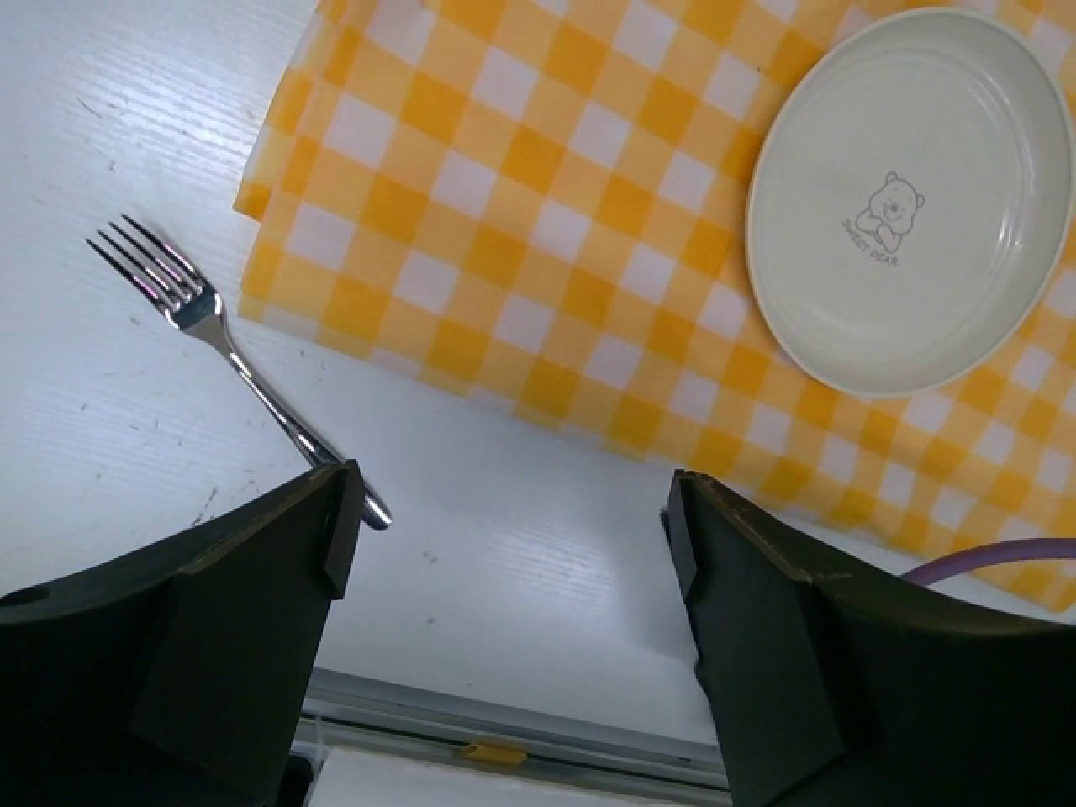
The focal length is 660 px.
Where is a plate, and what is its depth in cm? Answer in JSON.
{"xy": [910, 202], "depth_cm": 36.6}
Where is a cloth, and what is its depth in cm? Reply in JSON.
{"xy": [495, 189], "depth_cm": 31.8}
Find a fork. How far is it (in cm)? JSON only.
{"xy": [170, 281], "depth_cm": 30.5}
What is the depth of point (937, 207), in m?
0.369
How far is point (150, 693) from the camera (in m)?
0.076
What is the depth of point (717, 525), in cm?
11.9
